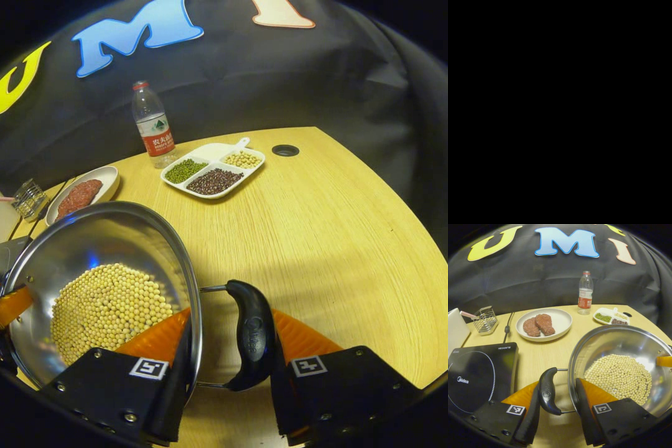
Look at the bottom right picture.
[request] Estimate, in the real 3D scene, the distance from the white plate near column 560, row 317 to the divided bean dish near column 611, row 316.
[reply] approx. 0.241 m
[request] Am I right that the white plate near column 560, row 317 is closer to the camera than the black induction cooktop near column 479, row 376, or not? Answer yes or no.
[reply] no
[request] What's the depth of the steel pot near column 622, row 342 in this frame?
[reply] approx. 0.232 m
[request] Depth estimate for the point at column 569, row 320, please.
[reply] approx. 0.382 m
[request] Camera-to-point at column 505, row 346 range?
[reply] approx. 0.229 m
